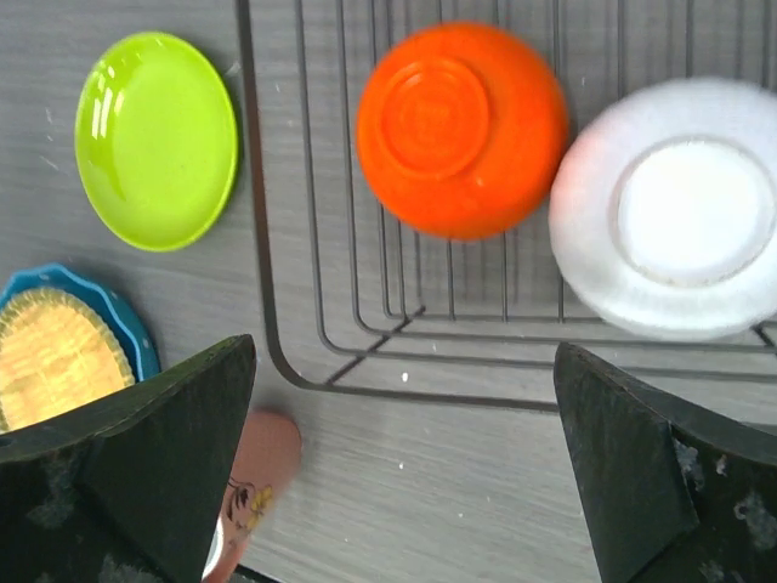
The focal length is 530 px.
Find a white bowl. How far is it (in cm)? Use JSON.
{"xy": [696, 191], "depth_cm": 18.8}
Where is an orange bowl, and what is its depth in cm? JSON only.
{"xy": [463, 115], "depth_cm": 22.4}
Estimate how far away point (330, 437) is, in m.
0.37
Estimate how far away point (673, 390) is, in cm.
28.5
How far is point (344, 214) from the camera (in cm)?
34.3
